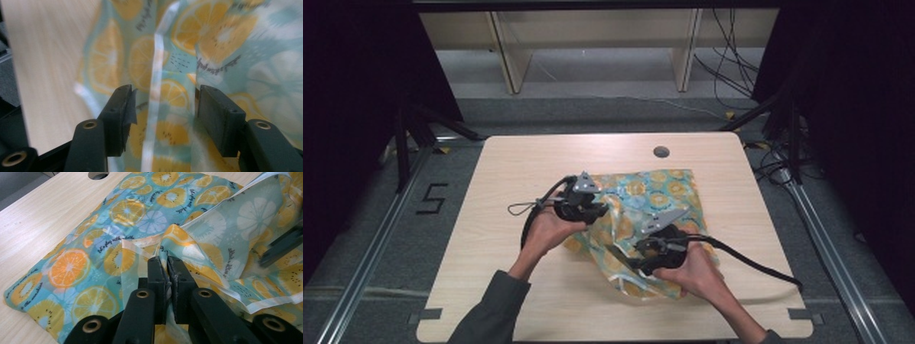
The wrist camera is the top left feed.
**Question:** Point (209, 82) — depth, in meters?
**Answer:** 0.122

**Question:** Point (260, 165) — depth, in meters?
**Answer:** 0.052

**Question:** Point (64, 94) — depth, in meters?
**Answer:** 0.205

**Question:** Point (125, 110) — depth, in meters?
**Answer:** 0.083

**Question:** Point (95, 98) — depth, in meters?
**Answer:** 0.191

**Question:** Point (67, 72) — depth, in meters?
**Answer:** 0.218

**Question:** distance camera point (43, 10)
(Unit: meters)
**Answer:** 0.279

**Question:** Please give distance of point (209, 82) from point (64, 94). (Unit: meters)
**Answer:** 0.178

